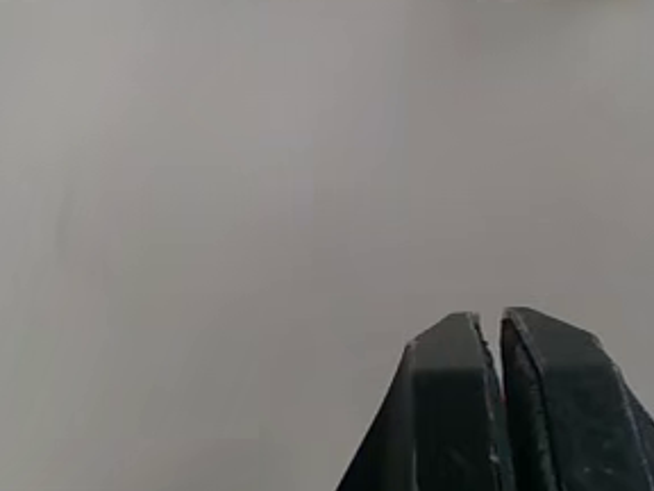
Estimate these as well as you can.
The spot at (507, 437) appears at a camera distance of 70mm.
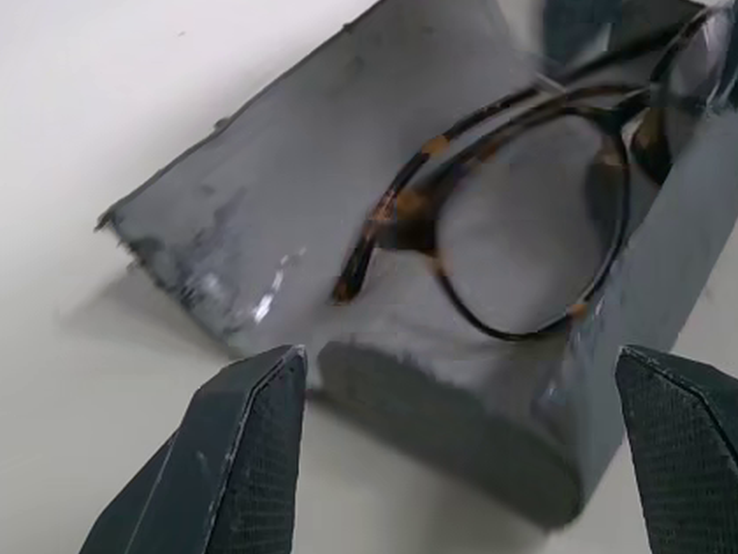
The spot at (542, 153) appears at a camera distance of 190mm.
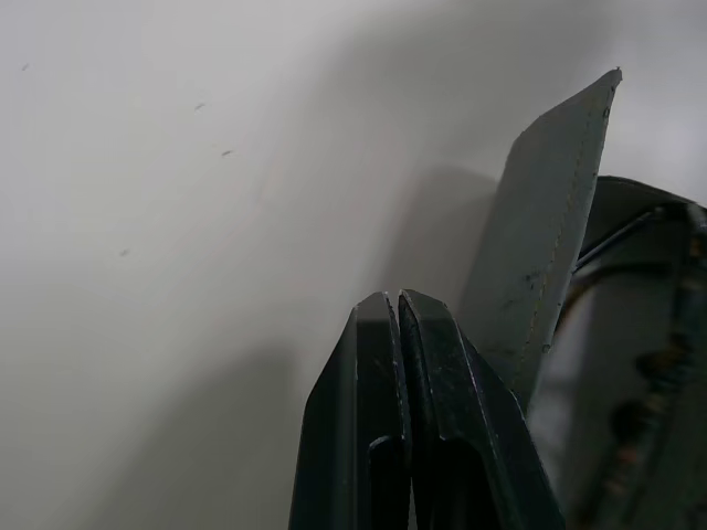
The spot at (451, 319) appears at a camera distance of 79mm.
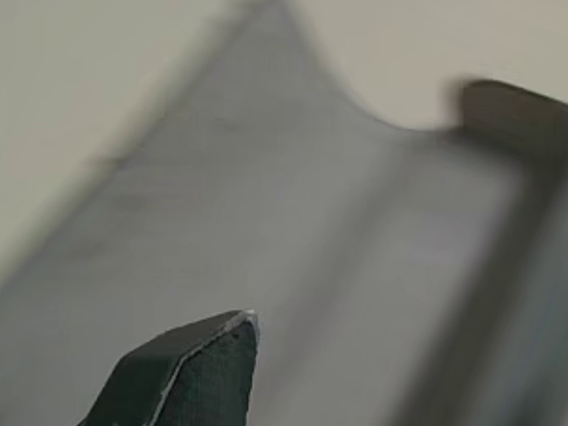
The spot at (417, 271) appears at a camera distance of 171mm.
